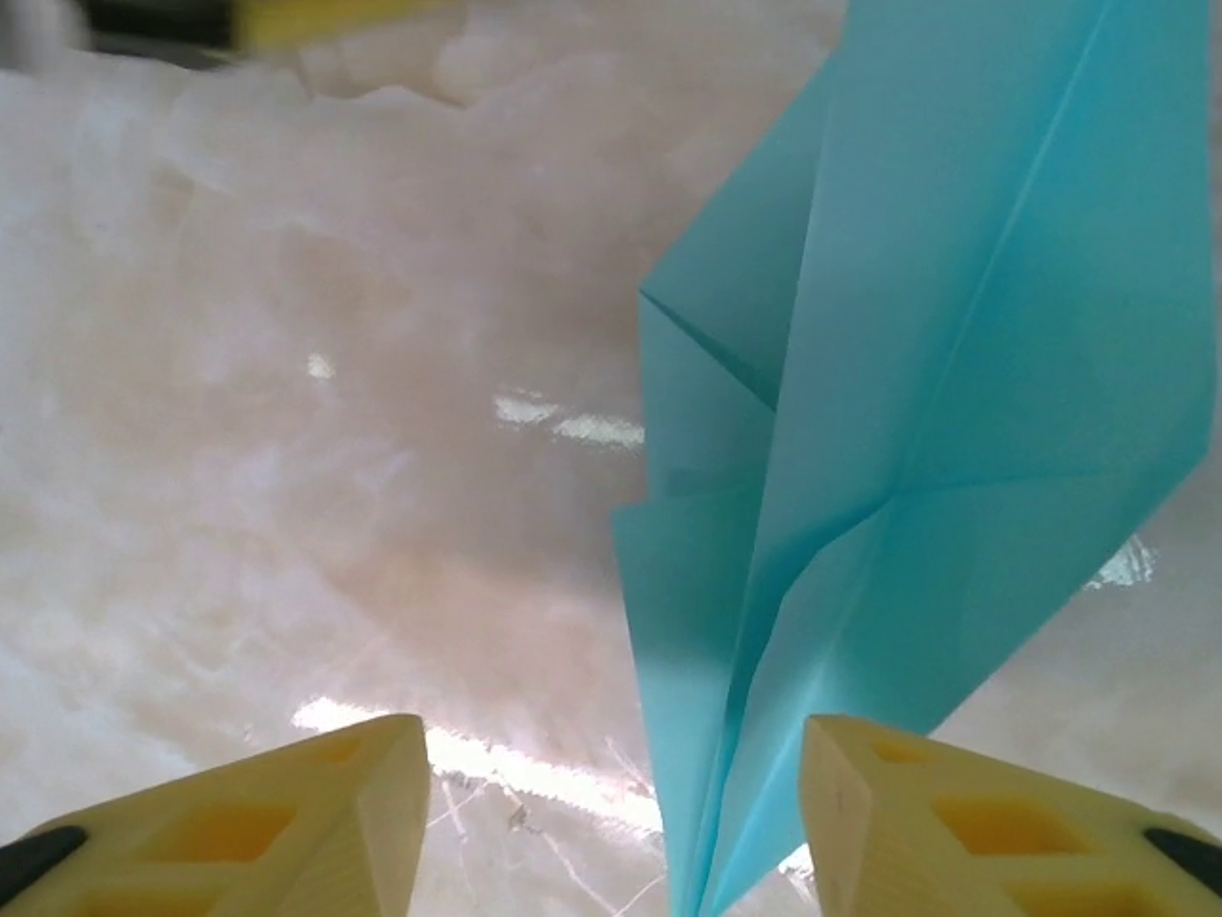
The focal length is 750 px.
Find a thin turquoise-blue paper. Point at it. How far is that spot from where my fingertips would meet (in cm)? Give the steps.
Where the fingertips would meet: pixel (616, 750), depth ≈ 9.3 cm
Thin turquoise-blue paper: pixel (927, 335), depth ≈ 13.5 cm
Ahead = object depth − fingertip depth = 13.5 − 9.3 = 4.2 cm
Right of the fingertips ≈ 5.6 cm
Down from the fingertips ≈ -5.9 cm
Total distance = √(ahead² + right² + down²) = √(4.2² + 5.6² + (-5.9)²) = 9.2 cm
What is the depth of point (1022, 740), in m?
0.144
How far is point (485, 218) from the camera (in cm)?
15.7
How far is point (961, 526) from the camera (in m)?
0.137
